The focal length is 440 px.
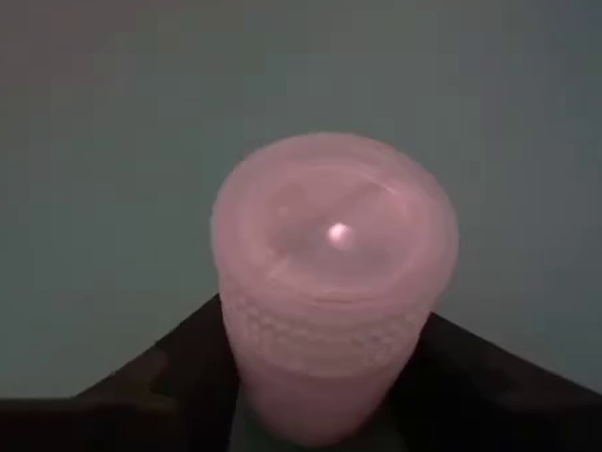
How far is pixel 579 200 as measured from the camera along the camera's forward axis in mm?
132

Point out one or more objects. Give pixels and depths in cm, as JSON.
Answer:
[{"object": "pale pink bottle", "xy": [333, 276], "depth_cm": 6.1}, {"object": "cap", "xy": [322, 393], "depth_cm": 7.3}]

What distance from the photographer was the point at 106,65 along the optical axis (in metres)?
0.20

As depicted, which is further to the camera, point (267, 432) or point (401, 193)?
point (267, 432)

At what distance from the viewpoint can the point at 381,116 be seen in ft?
0.53

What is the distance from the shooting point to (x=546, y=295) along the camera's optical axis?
0.376 feet

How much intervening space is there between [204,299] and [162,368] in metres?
0.06

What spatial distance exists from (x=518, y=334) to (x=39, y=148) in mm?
180

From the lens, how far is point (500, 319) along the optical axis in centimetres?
11.1

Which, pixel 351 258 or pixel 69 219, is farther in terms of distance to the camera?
pixel 69 219

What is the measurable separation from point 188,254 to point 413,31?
139 millimetres

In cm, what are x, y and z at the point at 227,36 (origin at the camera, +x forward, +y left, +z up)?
(20.6, 3.6, 9.0)

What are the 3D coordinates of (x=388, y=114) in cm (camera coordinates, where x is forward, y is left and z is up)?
(16.2, -3.1, 4.1)

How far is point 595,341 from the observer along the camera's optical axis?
10.6 centimetres

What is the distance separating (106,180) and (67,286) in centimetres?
4.4

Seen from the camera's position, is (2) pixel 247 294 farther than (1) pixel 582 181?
No

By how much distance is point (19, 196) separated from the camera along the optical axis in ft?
0.50

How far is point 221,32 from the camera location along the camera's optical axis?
20.9 centimetres
